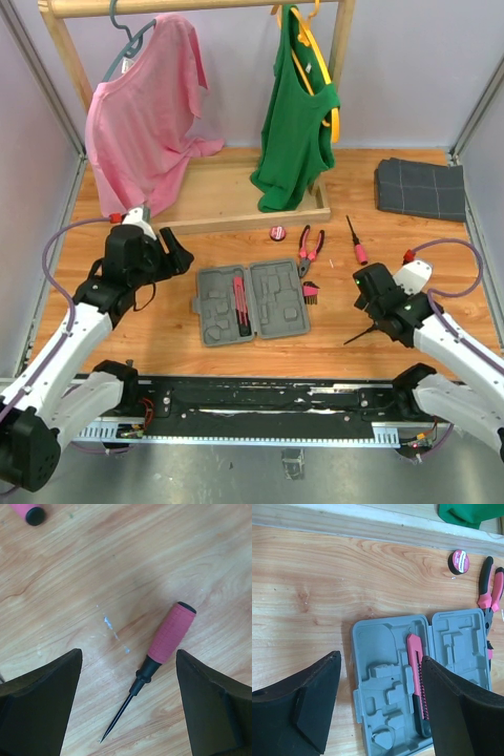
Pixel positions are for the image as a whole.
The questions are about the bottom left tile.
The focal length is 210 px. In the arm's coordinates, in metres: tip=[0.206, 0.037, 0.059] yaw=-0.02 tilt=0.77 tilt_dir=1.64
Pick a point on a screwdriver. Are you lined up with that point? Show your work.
Screwdriver: pixel (170, 633)
Where the gripper would land if it went straight down: (134, 644)
Gap right in the image ~ 0.033 m
Gap up in the image ~ 0.014 m
Image right, in the arm's axes = (cos(yaw), sin(yaw)) = (cos(-0.02), sin(-0.02)) = (1.000, -0.020)
Image up, in the arm's axes = (-sin(yaw), cos(yaw)) = (0.020, 1.000)
Move = gap right * image right + gap up * image up = 0.033 * (1.000, -0.020) + 0.014 * (0.020, 1.000) = (0.033, 0.013) m
New position = tip + move = (0.206, 0.037) + (0.033, 0.013) = (0.239, 0.050) m
Length of the move = sqrt(0.033**2 + 0.013**2) = 0.035 m
Lined up (within 0.02 m)? 0.035 >= 0.02, so no
